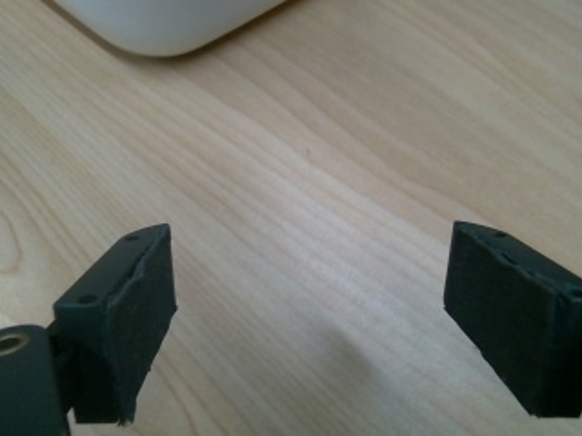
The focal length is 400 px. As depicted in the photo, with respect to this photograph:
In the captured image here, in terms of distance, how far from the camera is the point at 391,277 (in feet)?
0.462

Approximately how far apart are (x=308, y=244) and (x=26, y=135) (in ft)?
0.365

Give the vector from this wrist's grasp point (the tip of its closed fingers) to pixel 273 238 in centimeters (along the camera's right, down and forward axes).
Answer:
(-1.1, 0.1, 2.7)

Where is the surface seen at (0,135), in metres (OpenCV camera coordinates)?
(-0.106, -0.030, 0.140)

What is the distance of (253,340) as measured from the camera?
0.398 feet

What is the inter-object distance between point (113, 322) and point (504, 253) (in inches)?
2.87

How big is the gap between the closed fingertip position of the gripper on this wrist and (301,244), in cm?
2.8

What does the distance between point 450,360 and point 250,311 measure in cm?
6.7

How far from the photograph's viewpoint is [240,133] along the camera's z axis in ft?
0.524

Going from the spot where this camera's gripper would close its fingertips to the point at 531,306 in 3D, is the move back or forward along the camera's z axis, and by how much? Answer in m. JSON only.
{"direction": "back", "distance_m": 0.043}

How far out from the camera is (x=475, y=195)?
0.166m

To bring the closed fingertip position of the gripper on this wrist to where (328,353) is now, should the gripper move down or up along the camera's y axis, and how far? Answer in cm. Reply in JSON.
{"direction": "down", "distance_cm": 3.6}

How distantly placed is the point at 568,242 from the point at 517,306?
0.114m

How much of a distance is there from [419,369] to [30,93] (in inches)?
6.88

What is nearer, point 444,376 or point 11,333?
point 11,333

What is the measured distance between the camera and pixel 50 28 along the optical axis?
0.556 ft

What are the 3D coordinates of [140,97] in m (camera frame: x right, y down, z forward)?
(-0.062, -0.050, 0.160)

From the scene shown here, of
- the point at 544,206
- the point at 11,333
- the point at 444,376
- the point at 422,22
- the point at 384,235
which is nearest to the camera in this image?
the point at 11,333

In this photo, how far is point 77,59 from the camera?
0.537 ft

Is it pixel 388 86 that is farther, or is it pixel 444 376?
pixel 388 86

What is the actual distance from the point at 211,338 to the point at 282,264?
0.034m

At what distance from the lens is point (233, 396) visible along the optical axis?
11.3cm

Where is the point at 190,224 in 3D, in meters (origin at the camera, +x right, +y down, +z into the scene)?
(-0.035, 0.002, 0.137)

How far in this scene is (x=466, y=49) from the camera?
8.47 inches

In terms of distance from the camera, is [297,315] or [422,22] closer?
[297,315]

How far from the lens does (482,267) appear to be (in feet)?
0.272

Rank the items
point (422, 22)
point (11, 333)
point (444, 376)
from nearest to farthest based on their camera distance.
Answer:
point (11, 333)
point (444, 376)
point (422, 22)
